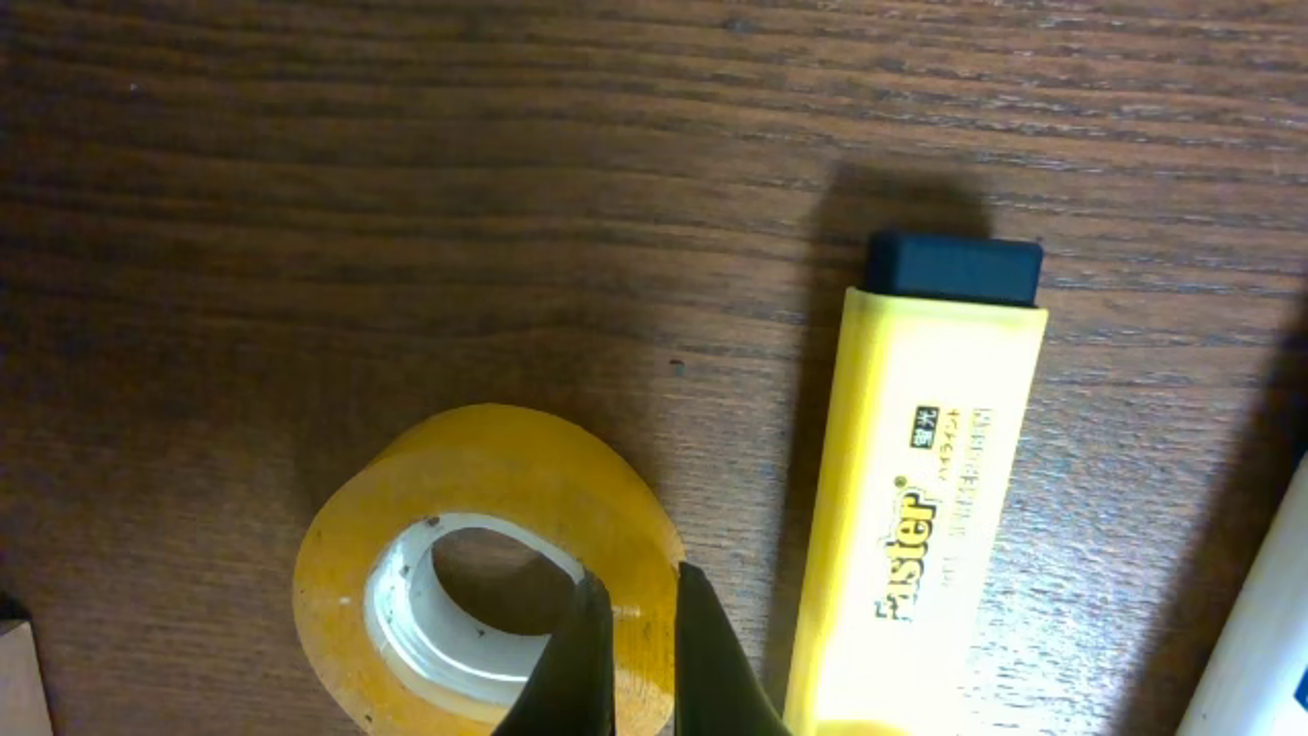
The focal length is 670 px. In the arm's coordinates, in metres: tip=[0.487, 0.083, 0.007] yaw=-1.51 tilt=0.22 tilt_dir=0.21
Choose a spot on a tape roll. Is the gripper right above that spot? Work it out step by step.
Tape roll: pixel (497, 469)
Where the gripper would land: (646, 609)
Offset right in the image ≈ -0.021 m
Offset up in the image ≈ 0.021 m
Image right, in the arm's axes = (cos(yaw), sin(yaw)) = (cos(-1.51), sin(-1.51)) = (0.061, -0.998)
Image up, in the arm's axes = (-sin(yaw), cos(yaw)) = (0.998, 0.061)
Move = offset right * image right + offset up * image up = -0.021 * (0.061, -0.998) + 0.021 * (0.998, 0.061) = (0.020, 0.022) m
Goal = tip + move = (0.487, 0.083) + (0.020, 0.022) = (0.507, 0.105) m
Distance to move = sqrt(0.020^2 + 0.022^2) = 0.030 m
Lined up (within 0.02 m)? 0.030 >= 0.02, so no
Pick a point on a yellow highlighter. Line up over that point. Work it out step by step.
Yellow highlighter: pixel (943, 324)
Where the gripper would land: (646, 609)
Offset right in the image ≈ 0.039 m
Offset up in the image ≈ 0.042 m
Image right, in the arm's axes = (cos(yaw), sin(yaw)) = (cos(-1.51), sin(-1.51)) = (0.061, -0.998)
Image up, in the arm's axes = (-sin(yaw), cos(yaw)) = (0.998, 0.061)
Move = offset right * image right + offset up * image up = 0.039 * (0.061, -0.998) + 0.042 * (0.998, 0.061) = (0.044, -0.036) m
Goal = tip + move = (0.487, 0.083) + (0.044, -0.036) = (0.531, 0.047) m
Distance to move = sqrt(0.044^2 + (-0.036)^2) = 0.057 m
Lined up already (within 0.02 m)? 0.057 >= 0.02, so no
